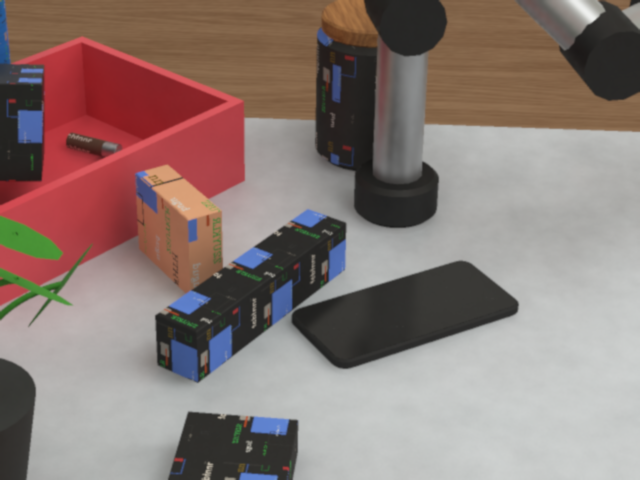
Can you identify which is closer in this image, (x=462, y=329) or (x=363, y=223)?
(x=462, y=329)

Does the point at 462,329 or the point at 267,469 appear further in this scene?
the point at 462,329

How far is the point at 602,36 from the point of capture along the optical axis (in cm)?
103.7

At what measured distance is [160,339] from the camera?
104.6cm

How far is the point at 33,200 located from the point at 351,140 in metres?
0.304

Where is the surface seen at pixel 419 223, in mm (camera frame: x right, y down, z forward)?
(81, -13, 1231)

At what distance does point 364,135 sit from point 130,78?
0.215 meters

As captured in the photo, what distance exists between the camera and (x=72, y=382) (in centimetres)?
104.3

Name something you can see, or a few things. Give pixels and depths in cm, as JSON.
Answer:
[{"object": "phone", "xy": [403, 314], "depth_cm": 110.7}, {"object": "box", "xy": [249, 295], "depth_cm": 106.5}]

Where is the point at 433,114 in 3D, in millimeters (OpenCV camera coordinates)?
(218, -241, 2911)

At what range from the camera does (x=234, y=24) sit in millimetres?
3278

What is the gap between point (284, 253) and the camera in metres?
1.111

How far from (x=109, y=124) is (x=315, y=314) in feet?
1.206

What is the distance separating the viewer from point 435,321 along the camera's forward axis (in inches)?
43.32

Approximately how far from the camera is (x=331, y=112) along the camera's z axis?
1293mm

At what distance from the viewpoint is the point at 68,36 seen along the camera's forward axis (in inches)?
126.27

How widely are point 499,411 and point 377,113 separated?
0.293 metres

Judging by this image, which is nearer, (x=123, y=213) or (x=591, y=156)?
(x=123, y=213)
